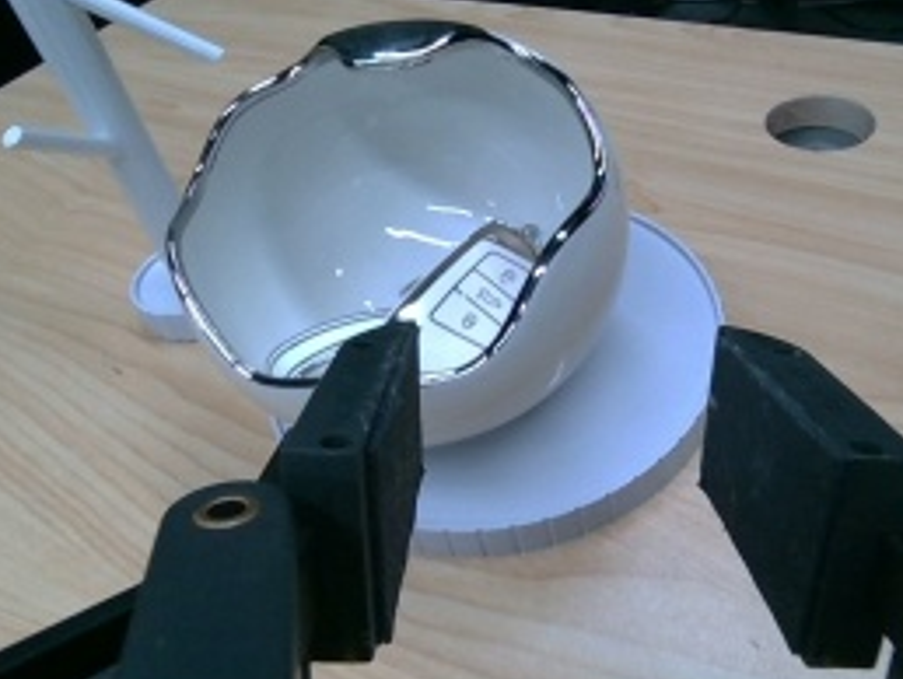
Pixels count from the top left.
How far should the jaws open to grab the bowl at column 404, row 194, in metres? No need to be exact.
approximately 0.12 metres
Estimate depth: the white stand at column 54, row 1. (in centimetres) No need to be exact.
approximately 25 centimetres
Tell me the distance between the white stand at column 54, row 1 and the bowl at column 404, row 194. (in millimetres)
approximately 128 millimetres
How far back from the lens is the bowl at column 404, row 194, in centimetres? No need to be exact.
approximately 28 centimetres
